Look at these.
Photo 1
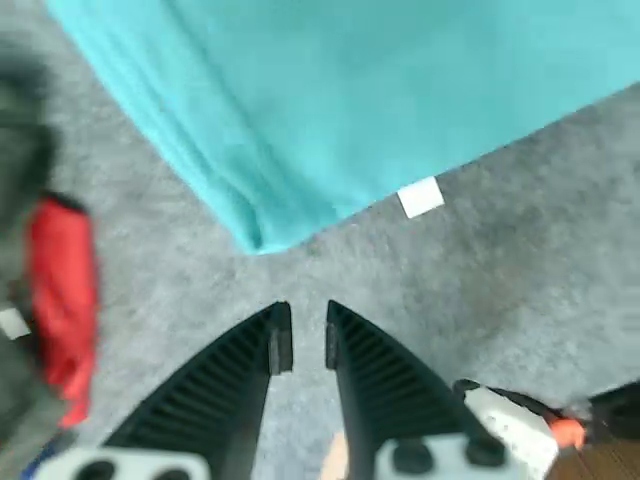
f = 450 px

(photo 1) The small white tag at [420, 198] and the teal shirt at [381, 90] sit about 1.7 inches from each other.
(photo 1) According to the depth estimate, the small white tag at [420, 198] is 6.8 inches from the camera.
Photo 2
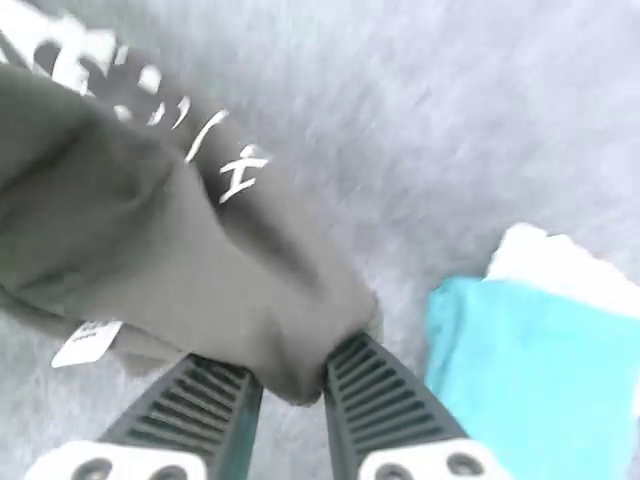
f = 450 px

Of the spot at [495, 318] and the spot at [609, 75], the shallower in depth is the spot at [495, 318].
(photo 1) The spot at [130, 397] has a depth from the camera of 9.4 inches.
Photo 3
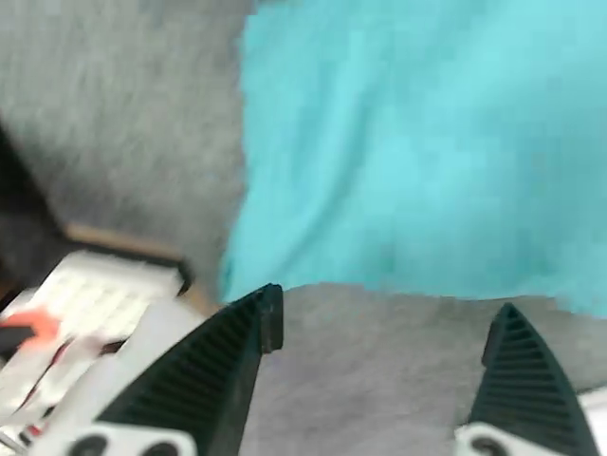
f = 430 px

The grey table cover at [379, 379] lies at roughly 10.1 inches from the camera.
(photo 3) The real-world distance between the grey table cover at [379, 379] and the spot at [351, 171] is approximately 5.2 inches.
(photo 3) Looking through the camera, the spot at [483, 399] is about 3.3 inches away.
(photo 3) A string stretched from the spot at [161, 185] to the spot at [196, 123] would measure 1.4 inches.
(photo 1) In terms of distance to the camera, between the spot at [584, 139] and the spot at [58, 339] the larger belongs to the spot at [58, 339].
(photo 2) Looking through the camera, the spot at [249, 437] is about 4.3 inches away.
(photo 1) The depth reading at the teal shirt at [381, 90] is 6.1 inches.
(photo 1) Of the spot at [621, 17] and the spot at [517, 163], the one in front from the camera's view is the spot at [621, 17].
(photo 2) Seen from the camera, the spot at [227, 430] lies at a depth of 3.6 inches.
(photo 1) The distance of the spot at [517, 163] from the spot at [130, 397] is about 8.4 inches.
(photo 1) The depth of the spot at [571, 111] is 6.1 inches.
